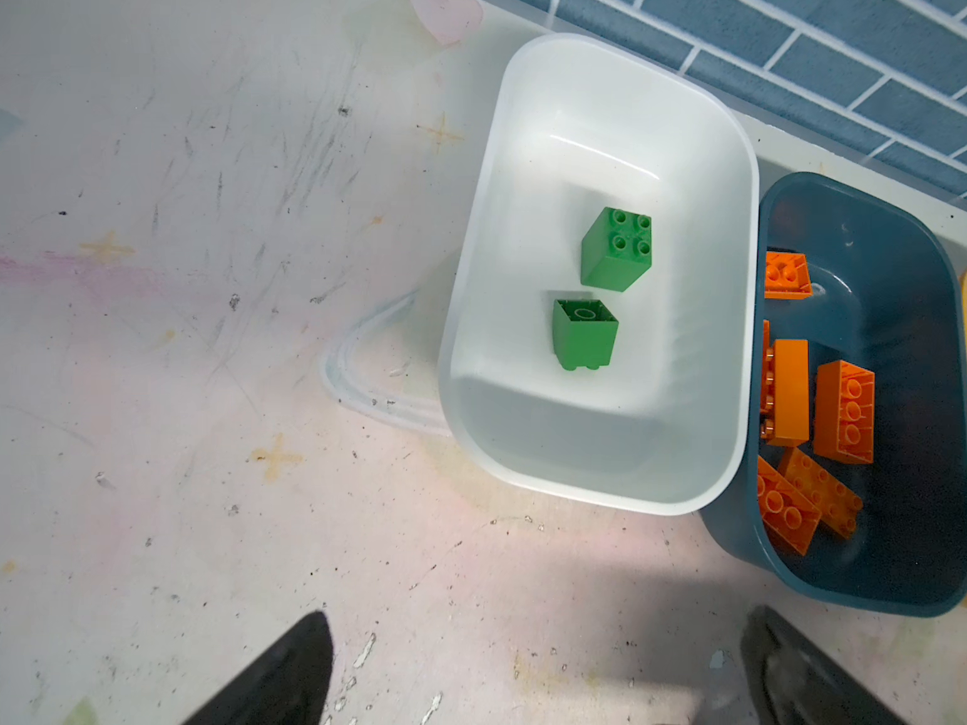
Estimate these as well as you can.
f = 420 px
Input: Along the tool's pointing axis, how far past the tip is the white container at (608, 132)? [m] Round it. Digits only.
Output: 0.27
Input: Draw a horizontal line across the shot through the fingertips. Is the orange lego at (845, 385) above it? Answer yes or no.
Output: Yes
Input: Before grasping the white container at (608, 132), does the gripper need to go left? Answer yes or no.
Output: No
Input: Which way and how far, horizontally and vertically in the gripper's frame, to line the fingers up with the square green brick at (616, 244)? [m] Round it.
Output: 0.05 to the right and 0.04 up
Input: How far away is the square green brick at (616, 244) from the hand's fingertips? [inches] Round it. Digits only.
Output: 8
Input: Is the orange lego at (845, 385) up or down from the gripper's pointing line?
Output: down
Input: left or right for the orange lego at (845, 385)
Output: right
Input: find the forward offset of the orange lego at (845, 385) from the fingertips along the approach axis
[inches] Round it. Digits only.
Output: 8
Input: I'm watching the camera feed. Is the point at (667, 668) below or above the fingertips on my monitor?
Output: Below
